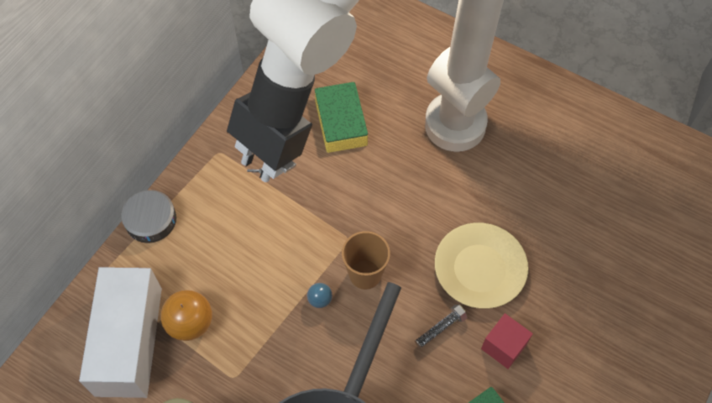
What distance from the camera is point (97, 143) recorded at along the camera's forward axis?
186.0 centimetres

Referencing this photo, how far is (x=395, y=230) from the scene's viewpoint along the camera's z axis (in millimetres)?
1432

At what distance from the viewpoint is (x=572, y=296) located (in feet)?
4.52

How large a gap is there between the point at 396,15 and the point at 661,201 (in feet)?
1.95

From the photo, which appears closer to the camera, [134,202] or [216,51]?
[134,202]

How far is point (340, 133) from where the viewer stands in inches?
58.03

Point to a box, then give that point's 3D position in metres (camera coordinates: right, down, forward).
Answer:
[121,332], at (-0.342, 0.192, 1.261)

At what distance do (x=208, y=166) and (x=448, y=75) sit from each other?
44.0 centimetres

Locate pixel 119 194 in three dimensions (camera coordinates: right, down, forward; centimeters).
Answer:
(-56.0, -1.7, 204.8)

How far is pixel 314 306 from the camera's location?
4.429 ft

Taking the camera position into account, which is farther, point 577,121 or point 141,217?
point 577,121

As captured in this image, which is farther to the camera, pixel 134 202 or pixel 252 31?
pixel 252 31

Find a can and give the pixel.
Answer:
(149, 216)

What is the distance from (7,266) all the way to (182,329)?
0.68m

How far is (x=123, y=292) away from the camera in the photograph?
4.233ft

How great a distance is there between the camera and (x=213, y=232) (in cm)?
143.0

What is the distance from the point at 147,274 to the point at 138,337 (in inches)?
3.86

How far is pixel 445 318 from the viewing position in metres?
1.34

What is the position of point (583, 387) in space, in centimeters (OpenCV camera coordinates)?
(34.4, 28.2, 130.8)
